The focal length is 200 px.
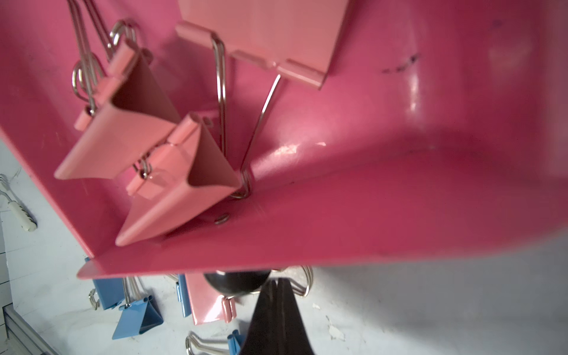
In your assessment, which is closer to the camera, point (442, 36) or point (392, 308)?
point (442, 36)

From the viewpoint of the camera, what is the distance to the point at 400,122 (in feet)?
0.21

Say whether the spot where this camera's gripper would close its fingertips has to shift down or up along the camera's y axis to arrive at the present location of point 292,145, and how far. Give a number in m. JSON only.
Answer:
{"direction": "up", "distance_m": 0.063}

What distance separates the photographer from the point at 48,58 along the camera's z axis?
100 mm

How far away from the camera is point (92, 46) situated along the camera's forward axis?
89mm

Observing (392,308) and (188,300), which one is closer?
(392,308)

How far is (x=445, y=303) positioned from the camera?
8.5 cm

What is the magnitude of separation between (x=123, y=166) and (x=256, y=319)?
0.248 ft

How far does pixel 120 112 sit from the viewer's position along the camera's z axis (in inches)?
2.40

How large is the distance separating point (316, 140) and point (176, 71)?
0.213 ft

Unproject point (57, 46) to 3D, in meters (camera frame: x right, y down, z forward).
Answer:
(-0.107, -0.059, 0.096)

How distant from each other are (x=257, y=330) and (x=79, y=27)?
0.447 feet

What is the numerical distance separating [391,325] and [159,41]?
0.515 ft

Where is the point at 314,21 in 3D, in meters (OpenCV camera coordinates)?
(0.010, -0.040, 0.055)

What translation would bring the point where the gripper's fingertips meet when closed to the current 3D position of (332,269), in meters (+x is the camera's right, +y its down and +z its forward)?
(0.028, -0.005, 0.010)

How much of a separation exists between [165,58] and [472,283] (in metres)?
0.15

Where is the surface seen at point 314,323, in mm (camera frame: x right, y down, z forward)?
(21, 76, 112)

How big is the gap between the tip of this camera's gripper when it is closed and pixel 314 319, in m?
0.04

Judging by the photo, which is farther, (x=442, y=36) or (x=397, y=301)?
(x=397, y=301)

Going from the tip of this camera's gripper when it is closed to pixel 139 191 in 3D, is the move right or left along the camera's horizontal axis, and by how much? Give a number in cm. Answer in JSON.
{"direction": "left", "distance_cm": 5.8}

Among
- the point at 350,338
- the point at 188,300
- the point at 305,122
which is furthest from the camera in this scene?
the point at 188,300

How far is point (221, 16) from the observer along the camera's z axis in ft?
0.21

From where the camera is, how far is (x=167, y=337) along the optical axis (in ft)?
0.56

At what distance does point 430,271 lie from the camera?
8.7cm

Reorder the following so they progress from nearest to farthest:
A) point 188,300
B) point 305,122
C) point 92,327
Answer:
point 305,122
point 188,300
point 92,327

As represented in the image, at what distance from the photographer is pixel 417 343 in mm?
90

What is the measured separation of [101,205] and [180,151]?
85 millimetres
